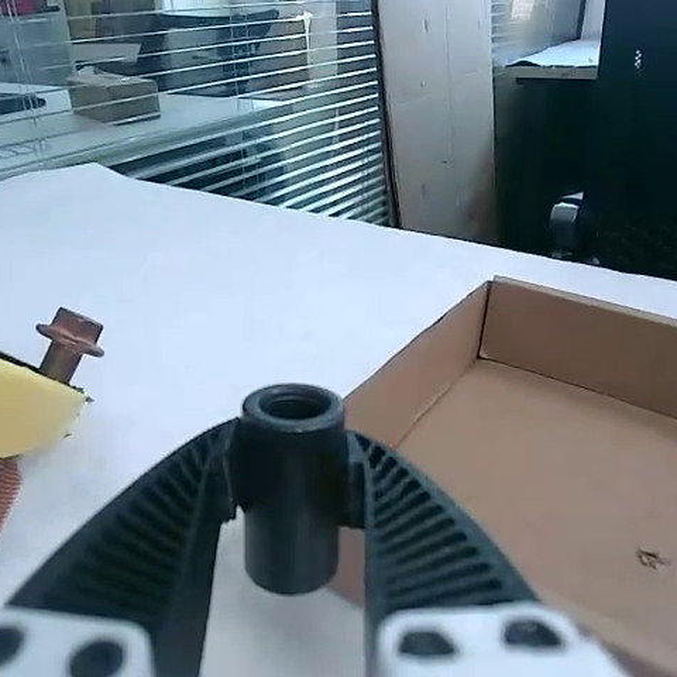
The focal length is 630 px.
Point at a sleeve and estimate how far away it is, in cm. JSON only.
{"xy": [292, 487], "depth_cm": 11.9}
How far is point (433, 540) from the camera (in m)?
0.10
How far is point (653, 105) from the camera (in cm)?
61.0
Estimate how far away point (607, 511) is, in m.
0.22
